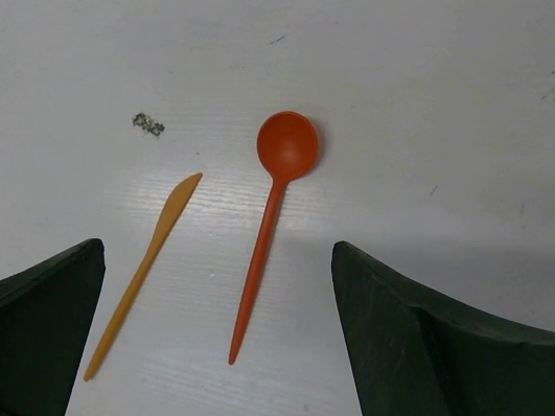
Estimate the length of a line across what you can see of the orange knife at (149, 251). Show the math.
Actual span: about 18.2 cm
Edges: (83, 376), (191, 175)
Span in the image = sqrt((191 - 83)^2 + (376 - 175)^2) = 228 px
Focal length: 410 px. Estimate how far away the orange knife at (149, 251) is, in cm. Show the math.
Distance from the camera = focal length * actual span / span in the image = 410 * 18.2 / 228 = 32.7 cm
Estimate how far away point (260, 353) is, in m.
0.278
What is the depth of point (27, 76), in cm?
36.1
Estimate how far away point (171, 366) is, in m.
0.301
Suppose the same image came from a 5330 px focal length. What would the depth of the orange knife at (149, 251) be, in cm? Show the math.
Distance from the camera = focal length * actual span / span in the image = 5330 * 18.2 / 228 = 425.5 cm
